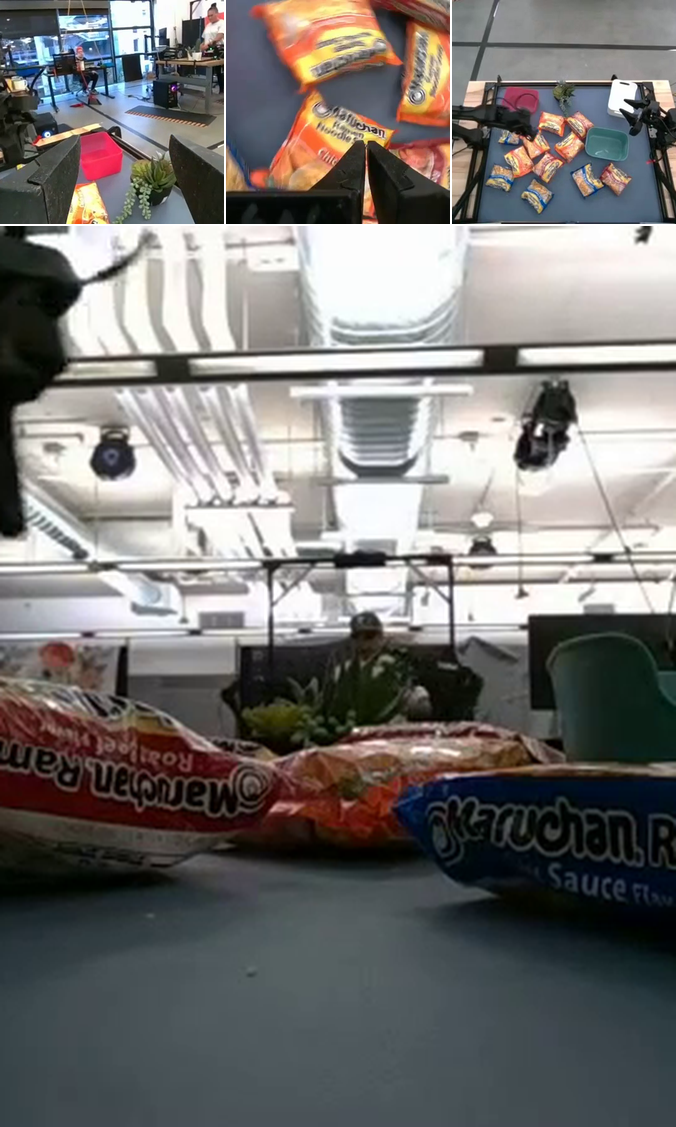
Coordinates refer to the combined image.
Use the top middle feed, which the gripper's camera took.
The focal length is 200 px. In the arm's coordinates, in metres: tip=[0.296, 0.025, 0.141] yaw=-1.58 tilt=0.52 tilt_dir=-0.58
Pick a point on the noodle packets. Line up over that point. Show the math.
Noodle packets: at (333, 138)
Spot straight below the gripper: (327, 140)
Offset right in the image ≈ 0.007 m
Offset up in the image ≈ 0.003 m
Image right, in the arm's axes = (cos(yaw), sin(yaw)) = (cos(-1.58), sin(-1.58)) = (-0.009, -1.000)
Image up, in the arm's axes = (-sin(yaw), cos(yaw)) = (1.000, -0.009)
Move = offset right * image right + offset up * image up = 0.007 * (-0.009, -1.000) + 0.003 * (1.000, -0.009) = (0.003, -0.007) m
New position = tip + move = (0.296, 0.025) + (0.003, -0.007) = (0.299, 0.018) m
Distance to move = sqrt(0.003^2 + (-0.007)^2) = 0.008 m
Lined up to begin with (within 0.02 m)? 0.008 < 0.02, so yes
